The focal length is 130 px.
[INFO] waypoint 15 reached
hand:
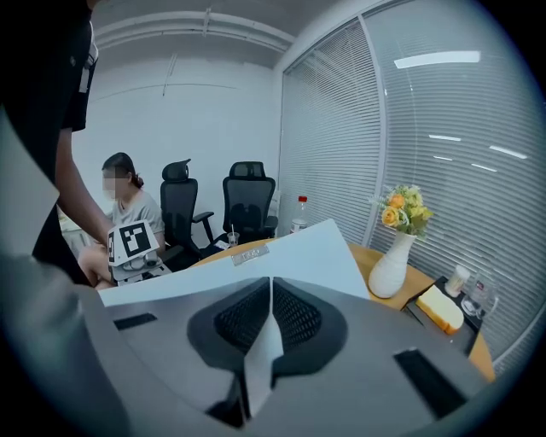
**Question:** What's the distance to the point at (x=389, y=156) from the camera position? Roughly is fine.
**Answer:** The depth is 0.5 meters.

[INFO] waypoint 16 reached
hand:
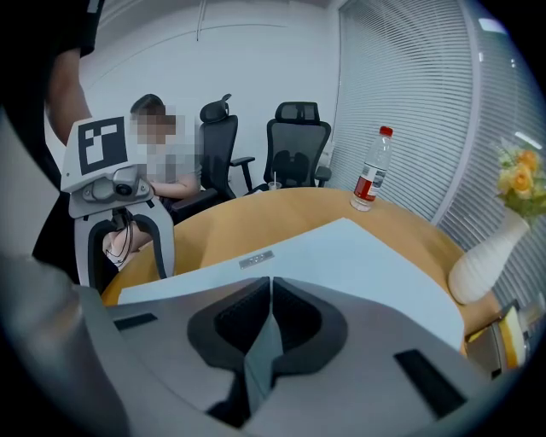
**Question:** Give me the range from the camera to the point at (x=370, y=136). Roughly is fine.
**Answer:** That's 0.7 meters.

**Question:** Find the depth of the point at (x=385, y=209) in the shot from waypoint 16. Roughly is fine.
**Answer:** The depth is 0.4 meters.

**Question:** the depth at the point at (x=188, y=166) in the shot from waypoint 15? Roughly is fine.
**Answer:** About 1.2 meters from the camera.

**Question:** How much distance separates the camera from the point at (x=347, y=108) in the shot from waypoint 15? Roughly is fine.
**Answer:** Around 0.6 meters.

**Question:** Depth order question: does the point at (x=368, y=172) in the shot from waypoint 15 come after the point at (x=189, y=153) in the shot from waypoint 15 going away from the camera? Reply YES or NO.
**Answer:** NO

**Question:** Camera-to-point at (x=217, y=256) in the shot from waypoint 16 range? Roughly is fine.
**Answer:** I'd estimate 0.2 meters.

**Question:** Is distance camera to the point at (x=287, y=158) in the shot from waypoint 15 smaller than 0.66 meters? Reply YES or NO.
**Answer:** NO

